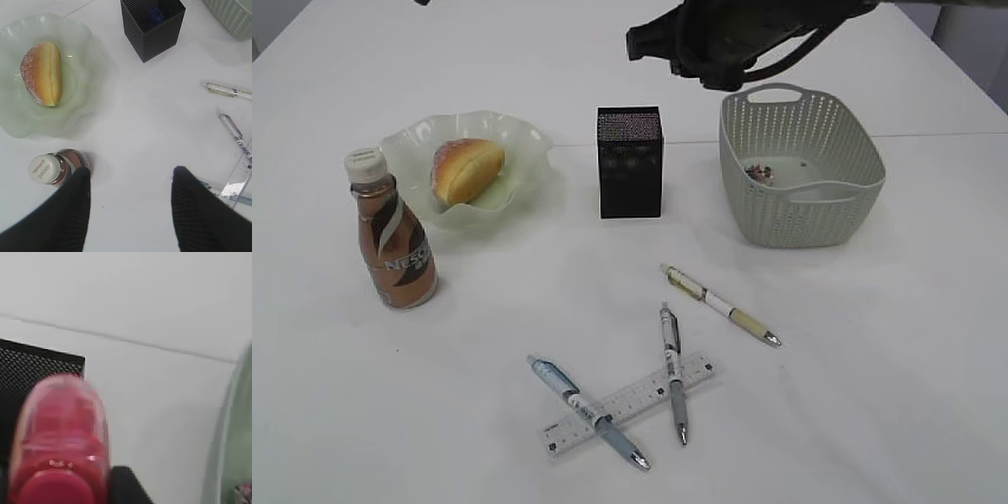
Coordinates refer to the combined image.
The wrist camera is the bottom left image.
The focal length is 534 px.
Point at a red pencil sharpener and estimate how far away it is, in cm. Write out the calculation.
Pixel: (56, 471)
Edge pixels: (9, 471), (106, 477)
Size in pixels = √((106 − 9)² + (477 − 471)²) = 97 px
Physical size ≈ 1.9 cm
Distance from the camera = focal length × physical size / size in pixels = 534 × 1.9 / 97 = 10.5 cm
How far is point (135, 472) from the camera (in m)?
0.35
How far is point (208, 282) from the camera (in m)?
0.43
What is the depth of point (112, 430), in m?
0.36
